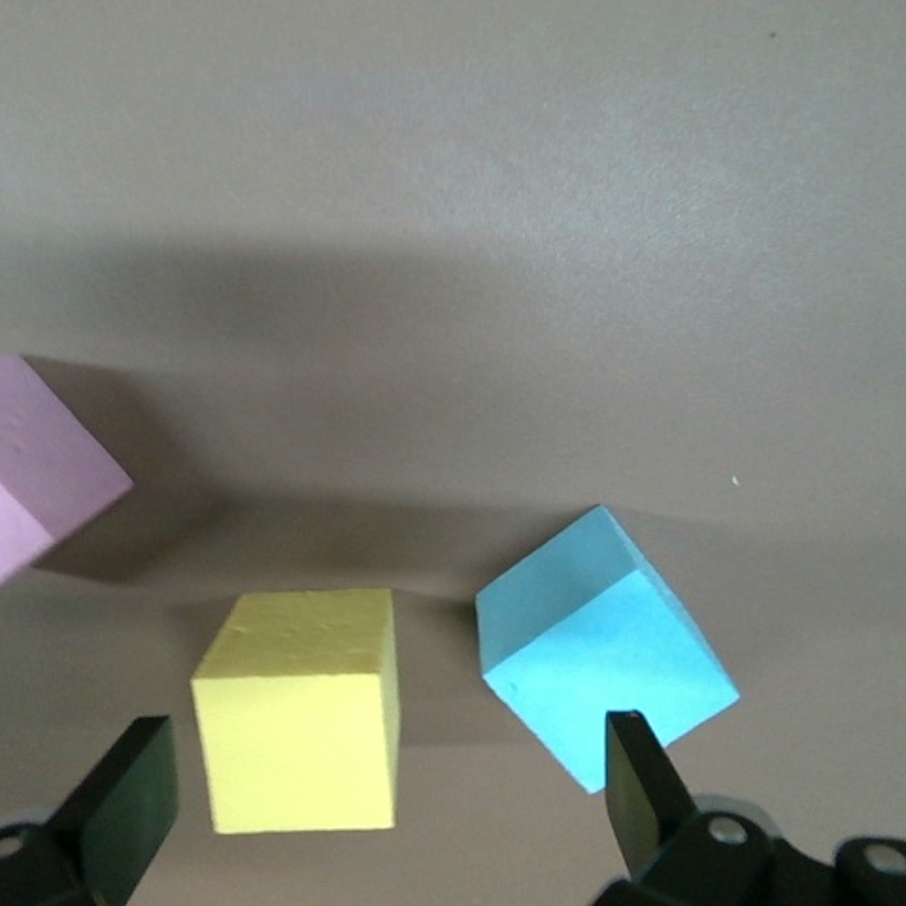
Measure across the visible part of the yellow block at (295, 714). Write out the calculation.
Physical size ~ 8.4 cm
Opposite edges: (292, 591), (299, 831)
Apparent size = sqrt((299 - 292)**2 + (831 - 591)**2) = 240 px
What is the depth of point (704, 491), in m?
0.276
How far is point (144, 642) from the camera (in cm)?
29.6
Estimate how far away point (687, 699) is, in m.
0.234
